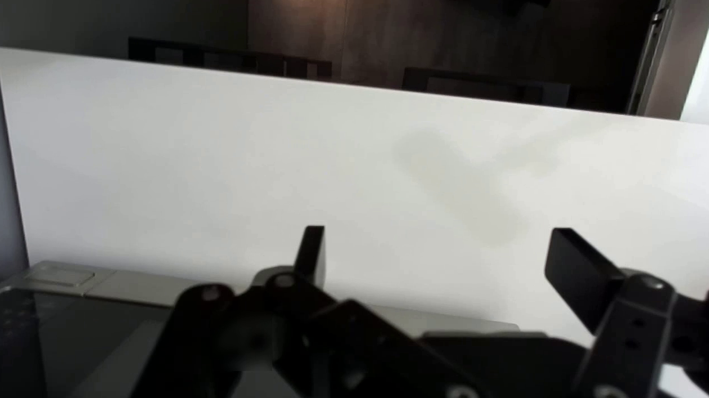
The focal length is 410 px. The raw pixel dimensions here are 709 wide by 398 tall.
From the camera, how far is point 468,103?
0.455 metres

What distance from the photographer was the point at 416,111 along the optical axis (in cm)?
46.1

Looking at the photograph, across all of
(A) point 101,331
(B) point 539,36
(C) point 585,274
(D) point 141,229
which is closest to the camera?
(C) point 585,274

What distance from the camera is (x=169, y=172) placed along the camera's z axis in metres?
0.501

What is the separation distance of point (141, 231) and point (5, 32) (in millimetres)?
278

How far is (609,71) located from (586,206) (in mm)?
997

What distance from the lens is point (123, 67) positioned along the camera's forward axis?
46.9 centimetres

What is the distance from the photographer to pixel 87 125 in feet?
1.617

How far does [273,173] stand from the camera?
49.2cm

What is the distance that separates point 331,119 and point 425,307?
264 millimetres

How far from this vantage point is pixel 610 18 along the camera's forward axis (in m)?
1.203

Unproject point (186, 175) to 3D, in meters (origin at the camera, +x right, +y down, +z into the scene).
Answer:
(-0.203, -0.028, 0.501)

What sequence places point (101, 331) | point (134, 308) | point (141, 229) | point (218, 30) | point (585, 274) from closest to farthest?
point (585, 274) → point (101, 331) → point (134, 308) → point (141, 229) → point (218, 30)

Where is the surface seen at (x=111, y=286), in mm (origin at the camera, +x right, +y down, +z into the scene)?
(-288, 104, 492)

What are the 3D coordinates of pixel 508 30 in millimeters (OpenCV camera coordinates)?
(458, -505, 1231)

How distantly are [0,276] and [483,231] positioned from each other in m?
0.597

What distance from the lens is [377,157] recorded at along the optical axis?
47.9 cm

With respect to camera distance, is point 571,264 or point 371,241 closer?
point 571,264

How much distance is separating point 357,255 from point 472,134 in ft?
0.653

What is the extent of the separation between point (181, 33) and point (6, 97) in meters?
0.456

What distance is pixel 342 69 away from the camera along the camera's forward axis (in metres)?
1.307

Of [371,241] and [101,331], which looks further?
[371,241]

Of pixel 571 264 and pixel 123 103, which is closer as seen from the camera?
pixel 571 264
